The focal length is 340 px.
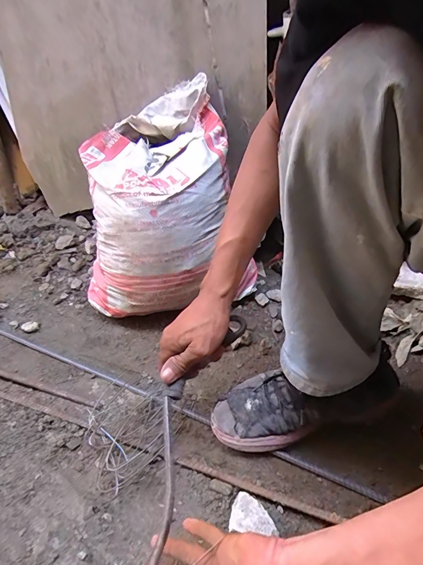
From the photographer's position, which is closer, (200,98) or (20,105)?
(200,98)

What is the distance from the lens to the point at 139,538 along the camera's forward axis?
0.404 meters

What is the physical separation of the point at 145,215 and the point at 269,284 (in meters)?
0.345

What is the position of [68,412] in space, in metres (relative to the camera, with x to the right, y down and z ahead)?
(-0.229, 0.209, 0.546)

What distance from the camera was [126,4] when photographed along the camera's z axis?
75.6 centimetres

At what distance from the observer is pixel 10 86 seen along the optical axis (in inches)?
37.77

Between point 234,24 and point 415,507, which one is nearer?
point 415,507

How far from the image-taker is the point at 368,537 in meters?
0.254

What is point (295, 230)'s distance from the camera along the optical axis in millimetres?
292

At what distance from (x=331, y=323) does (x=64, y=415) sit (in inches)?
17.24

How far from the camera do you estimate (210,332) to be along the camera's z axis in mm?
404

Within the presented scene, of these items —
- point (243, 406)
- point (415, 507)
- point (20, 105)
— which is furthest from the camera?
point (20, 105)

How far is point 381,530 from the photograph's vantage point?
25.4 cm

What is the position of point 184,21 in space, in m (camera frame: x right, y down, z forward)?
(-0.058, -0.566, 0.738)

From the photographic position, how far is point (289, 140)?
0.858 ft

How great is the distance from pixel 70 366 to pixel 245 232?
0.432 metres

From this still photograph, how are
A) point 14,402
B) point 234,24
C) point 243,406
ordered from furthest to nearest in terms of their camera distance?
1. point 234,24
2. point 14,402
3. point 243,406

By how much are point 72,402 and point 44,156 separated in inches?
31.29

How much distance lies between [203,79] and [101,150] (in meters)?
0.266

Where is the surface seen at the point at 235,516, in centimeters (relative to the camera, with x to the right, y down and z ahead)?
(2.9, 27.9, 40.7)

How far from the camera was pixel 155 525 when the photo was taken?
41.5 centimetres

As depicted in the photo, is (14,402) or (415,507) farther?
(14,402)

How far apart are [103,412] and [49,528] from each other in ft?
0.537
